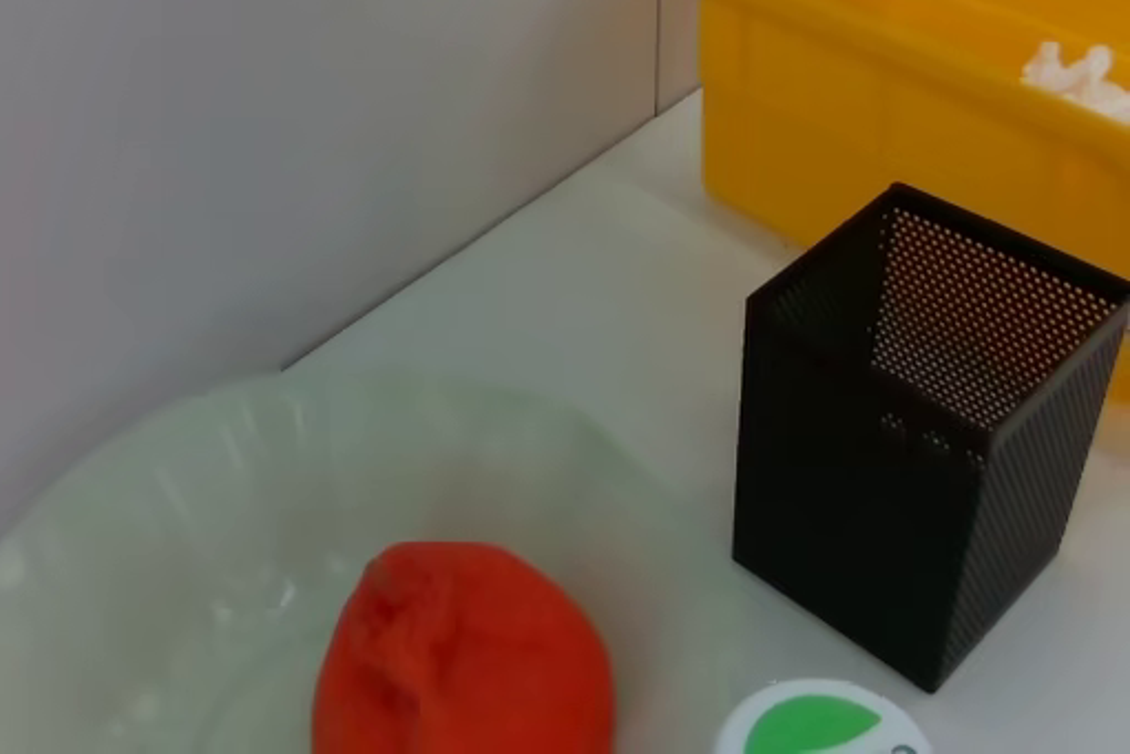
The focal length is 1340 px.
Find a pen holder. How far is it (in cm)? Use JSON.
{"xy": [921, 432], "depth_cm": 33.6}
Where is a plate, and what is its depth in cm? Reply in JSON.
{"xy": [158, 578], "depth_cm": 41.5}
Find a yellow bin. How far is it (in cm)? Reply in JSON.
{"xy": [887, 69], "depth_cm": 45.2}
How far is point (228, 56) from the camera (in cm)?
43.6
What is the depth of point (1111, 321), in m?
0.35
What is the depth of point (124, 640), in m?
0.41
